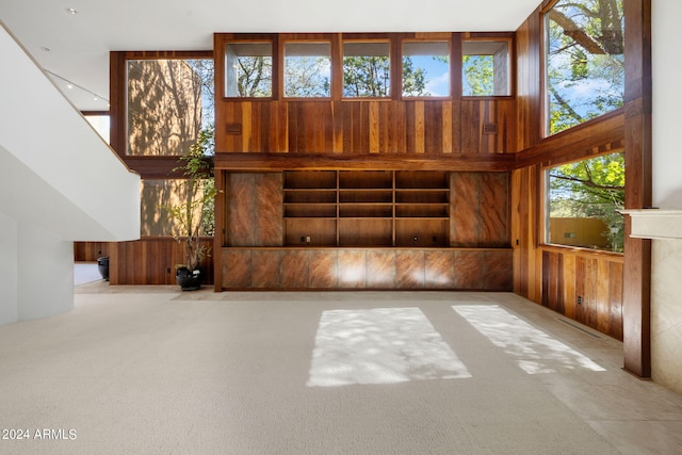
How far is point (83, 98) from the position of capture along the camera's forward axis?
28.6 ft

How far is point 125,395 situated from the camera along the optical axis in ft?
7.70

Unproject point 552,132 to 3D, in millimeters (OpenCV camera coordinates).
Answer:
(2956, -1326, 4758)

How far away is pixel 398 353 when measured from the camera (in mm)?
3133

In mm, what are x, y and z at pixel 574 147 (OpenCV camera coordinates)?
(2880, -984, 4191)

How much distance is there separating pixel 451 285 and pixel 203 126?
5407mm

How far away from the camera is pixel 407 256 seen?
5902 mm

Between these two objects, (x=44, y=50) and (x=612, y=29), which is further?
(x=44, y=50)

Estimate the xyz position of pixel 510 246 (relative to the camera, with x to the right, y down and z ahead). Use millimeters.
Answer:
(2967, 335, 5941)

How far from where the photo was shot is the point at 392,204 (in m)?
6.04

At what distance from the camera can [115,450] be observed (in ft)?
5.89

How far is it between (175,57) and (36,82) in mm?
3972

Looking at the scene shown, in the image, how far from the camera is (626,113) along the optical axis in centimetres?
288

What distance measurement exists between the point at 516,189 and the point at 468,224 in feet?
3.17

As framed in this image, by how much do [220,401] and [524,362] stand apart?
247cm

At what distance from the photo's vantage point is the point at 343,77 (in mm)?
5793

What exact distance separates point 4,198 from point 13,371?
1821 millimetres

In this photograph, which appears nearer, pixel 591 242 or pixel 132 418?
pixel 132 418

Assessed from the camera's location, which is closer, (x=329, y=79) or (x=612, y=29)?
(x=612, y=29)

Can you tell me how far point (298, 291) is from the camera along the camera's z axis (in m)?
5.91

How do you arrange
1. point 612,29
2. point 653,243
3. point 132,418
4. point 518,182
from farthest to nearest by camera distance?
point 518,182 > point 612,29 > point 653,243 > point 132,418

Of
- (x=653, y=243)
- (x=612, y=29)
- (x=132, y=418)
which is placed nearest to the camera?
(x=132, y=418)

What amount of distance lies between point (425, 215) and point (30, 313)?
19.6 ft
